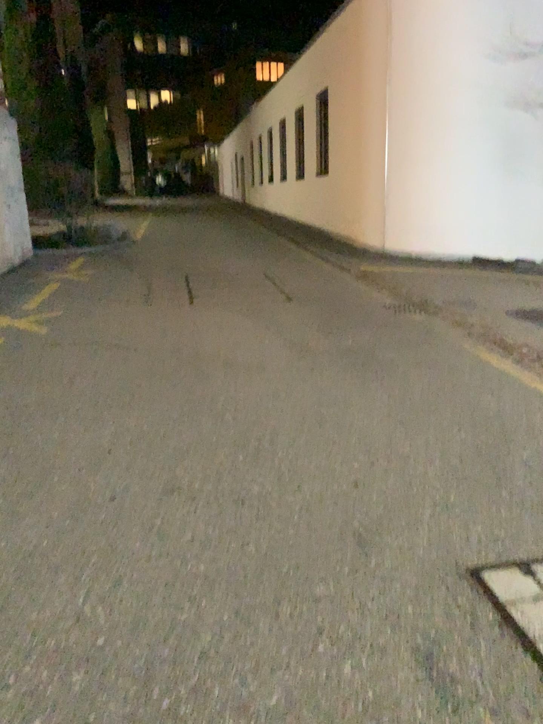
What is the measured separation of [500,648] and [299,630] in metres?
0.60

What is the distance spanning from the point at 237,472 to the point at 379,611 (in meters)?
1.09

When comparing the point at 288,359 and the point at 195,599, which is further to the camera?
the point at 288,359

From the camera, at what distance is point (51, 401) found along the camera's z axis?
3832 millimetres

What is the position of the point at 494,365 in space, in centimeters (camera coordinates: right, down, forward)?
(168, 8, 453)

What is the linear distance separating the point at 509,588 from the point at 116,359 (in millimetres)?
3442

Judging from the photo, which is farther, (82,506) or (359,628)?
(82,506)

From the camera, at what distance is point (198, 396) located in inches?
154

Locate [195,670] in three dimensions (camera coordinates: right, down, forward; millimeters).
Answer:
(-215, 903, 1726)

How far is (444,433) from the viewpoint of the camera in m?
3.33

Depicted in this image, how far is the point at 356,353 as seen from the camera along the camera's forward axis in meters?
4.84

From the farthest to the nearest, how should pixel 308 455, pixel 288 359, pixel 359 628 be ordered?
pixel 288 359, pixel 308 455, pixel 359 628

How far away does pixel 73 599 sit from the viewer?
6.69 feet

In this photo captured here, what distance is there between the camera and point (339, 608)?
6.49 ft

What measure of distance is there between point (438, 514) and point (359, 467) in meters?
0.52

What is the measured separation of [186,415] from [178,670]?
1948 mm

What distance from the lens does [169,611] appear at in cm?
198

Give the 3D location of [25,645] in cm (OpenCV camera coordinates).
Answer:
(-75, 89, 185)

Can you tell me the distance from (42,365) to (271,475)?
251cm

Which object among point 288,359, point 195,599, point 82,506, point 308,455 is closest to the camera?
point 195,599

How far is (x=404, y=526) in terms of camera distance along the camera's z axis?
2.44 meters

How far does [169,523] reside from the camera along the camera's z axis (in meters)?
2.47
